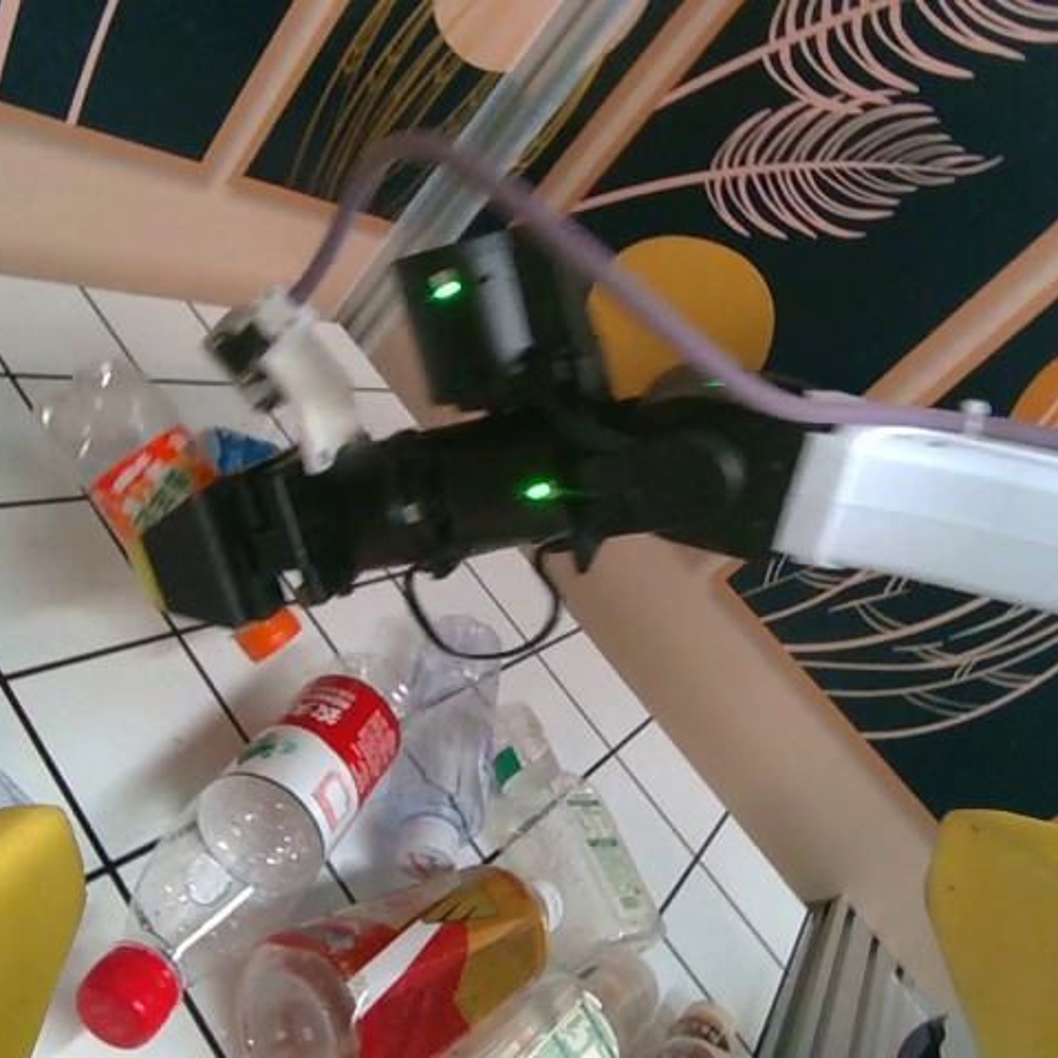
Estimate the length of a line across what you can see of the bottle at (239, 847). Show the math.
Physical span ≈ 6.2 cm
Edge pixels: (191, 807), (298, 896)
Span in the image = √((298 - 191)² + (896 - 807)²) = 139 px
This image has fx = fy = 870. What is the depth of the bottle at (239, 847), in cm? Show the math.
Depth = focal length × physical span / span in the image = 870 × 6.2 / 139 = 38.8 cm
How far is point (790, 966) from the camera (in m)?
0.65
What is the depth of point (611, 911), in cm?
46.9
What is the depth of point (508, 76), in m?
0.79
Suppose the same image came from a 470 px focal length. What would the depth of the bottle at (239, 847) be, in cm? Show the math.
Depth = focal length × physical span / span in the image = 470 × 6.2 / 139 = 21.0 cm
